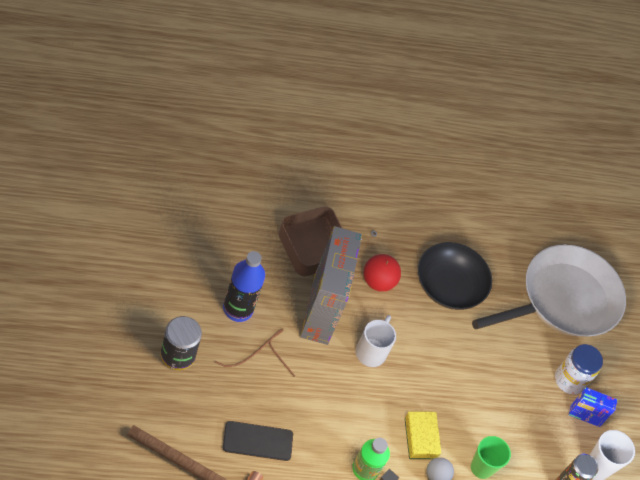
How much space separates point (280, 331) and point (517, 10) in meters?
1.203

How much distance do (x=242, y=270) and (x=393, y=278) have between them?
0.378 metres

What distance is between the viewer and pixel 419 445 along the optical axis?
279.9 cm

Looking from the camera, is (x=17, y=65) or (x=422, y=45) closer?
(x=17, y=65)

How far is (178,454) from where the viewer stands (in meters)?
2.690

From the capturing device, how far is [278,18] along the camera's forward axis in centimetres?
338.3

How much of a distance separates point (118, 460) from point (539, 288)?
1051 millimetres

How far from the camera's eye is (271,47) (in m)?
3.328

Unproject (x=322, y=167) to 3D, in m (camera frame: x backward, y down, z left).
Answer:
(-3.167, -0.170, -0.006)

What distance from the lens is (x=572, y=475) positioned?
2750 mm

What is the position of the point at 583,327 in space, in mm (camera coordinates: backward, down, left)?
(-3073, 199, -600)

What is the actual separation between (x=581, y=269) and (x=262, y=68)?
2.970 feet

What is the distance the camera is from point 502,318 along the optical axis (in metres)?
2.974

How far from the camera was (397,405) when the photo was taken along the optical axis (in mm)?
2876

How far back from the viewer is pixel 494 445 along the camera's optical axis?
2.805 metres

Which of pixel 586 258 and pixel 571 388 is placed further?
pixel 586 258

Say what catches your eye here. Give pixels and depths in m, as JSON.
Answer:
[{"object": "jar", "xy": [579, 369], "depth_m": 2.890}, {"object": "bottle", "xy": [244, 288], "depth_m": 2.785}]
